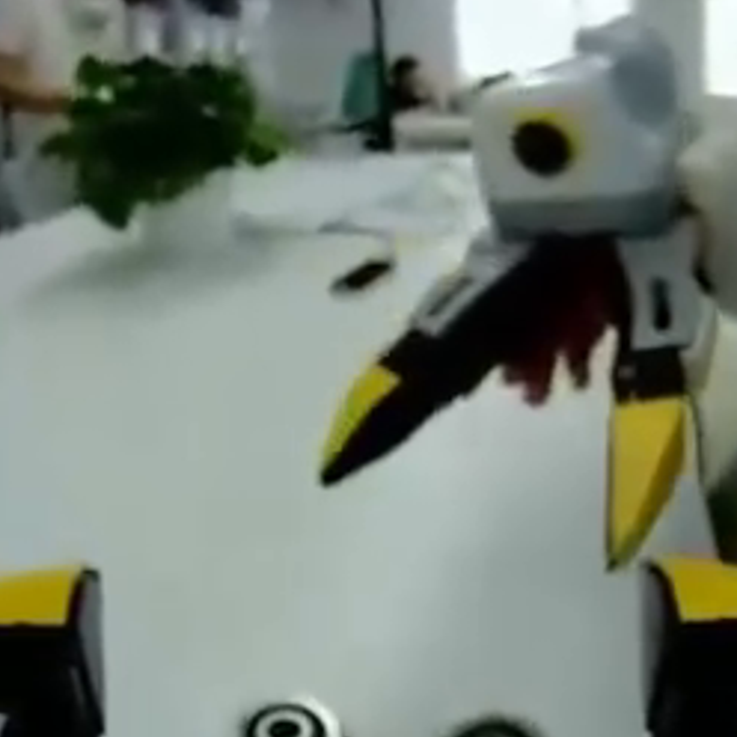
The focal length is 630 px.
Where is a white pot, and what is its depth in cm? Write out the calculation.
Pixel: (194, 224)
Opposite edges: (148, 243), (234, 202)
Apparent size = sqrt((234 - 148)^2 + (243 - 202)^2) = 95 px
Physical size ≈ 13.7 cm
Distance from the camera = focal length * physical size / apparent size = 630 * 13.7 / 95 = 90.9 cm
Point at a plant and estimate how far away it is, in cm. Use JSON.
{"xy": [153, 126], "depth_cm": 77.1}
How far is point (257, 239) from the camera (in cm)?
100.0
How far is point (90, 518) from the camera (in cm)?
33.5
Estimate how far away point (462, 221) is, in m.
1.040
